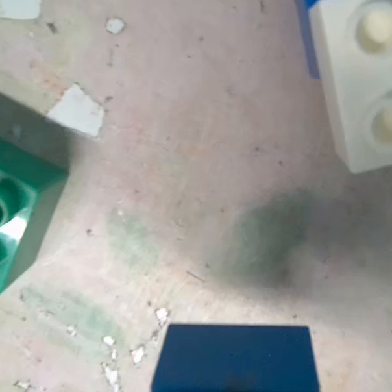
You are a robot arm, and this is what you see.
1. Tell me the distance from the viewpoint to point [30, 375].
155 mm.
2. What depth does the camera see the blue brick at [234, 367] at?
89 mm.
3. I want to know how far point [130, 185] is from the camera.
132 mm.
